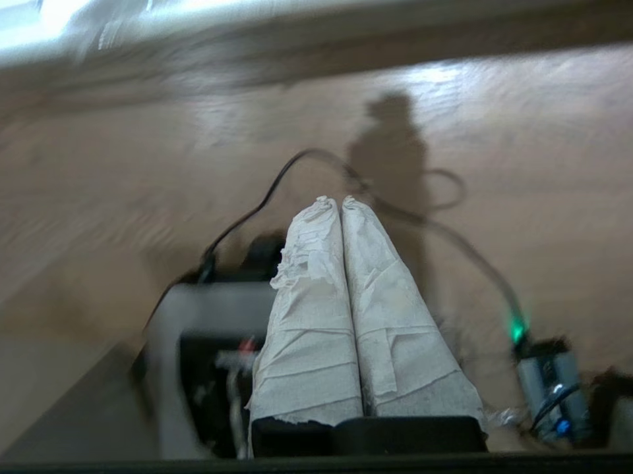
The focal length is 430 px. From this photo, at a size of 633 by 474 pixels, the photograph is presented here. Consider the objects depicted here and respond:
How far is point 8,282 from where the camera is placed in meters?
1.139

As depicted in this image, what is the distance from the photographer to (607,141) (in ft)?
2.300

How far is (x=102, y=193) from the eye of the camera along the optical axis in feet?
3.173

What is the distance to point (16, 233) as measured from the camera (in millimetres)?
1069

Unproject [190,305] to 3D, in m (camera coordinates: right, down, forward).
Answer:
(-0.212, 0.114, 0.705)

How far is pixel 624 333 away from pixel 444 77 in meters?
0.590

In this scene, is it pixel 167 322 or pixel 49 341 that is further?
pixel 49 341

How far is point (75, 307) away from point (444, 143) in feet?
3.325

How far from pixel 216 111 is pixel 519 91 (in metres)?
0.548

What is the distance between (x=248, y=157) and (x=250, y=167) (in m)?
0.020

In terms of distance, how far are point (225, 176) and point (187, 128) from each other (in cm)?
12.3

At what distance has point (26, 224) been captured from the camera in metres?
1.051

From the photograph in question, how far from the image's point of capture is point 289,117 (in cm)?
80.9

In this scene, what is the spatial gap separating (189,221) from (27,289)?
578mm

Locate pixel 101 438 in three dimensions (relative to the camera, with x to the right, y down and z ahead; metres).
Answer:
(-0.544, 0.508, 1.042)

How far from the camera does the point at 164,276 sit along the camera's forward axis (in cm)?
101.1

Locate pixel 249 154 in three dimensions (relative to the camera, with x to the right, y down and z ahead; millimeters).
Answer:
(-135, -167, 852)

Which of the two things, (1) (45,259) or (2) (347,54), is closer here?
(2) (347,54)

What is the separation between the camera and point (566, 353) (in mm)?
843

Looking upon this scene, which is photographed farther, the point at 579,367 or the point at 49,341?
the point at 49,341

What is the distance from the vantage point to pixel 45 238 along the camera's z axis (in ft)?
3.453
